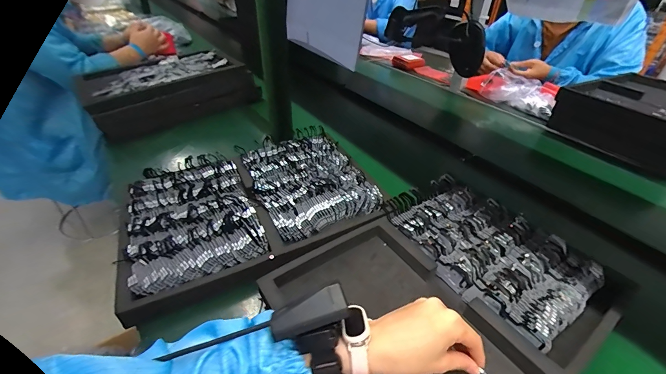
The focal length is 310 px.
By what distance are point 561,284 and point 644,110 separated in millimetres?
705

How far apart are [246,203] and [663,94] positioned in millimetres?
1097

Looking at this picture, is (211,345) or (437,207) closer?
(211,345)

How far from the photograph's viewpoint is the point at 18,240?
127.6 centimetres

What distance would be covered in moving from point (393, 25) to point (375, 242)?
2.483 feet

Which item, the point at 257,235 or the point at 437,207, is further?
the point at 437,207

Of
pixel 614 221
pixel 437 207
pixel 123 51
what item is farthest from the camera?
pixel 123 51

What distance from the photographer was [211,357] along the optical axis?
27.6 centimetres

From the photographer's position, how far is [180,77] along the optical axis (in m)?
0.88

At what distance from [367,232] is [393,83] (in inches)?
39.44

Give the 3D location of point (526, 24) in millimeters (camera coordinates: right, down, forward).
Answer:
(789, -661, 1257)

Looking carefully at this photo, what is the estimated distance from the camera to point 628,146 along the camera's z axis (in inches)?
29.61

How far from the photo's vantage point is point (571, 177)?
86.1cm

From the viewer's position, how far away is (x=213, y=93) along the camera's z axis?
88.6 cm

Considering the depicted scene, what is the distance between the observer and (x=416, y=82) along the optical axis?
4.001ft

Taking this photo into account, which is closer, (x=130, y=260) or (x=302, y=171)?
(x=130, y=260)

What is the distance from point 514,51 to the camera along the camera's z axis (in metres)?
1.33

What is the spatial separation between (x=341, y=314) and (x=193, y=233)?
31.4 centimetres

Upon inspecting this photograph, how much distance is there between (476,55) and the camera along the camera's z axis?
96.8 cm

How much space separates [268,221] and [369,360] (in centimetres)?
28.8

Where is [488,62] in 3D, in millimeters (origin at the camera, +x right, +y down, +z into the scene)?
(601, -480, 1192)

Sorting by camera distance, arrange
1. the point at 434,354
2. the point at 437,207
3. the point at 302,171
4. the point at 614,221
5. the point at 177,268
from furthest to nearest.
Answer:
the point at 614,221 → the point at 302,171 → the point at 437,207 → the point at 177,268 → the point at 434,354

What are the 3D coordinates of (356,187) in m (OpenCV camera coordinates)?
(0.044, 0.002, 0.566)
